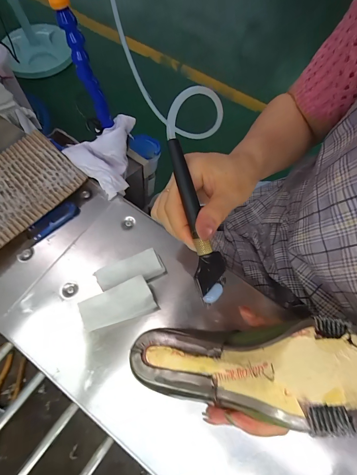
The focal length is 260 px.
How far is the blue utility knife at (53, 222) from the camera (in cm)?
39.2
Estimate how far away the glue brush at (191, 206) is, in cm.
22.3
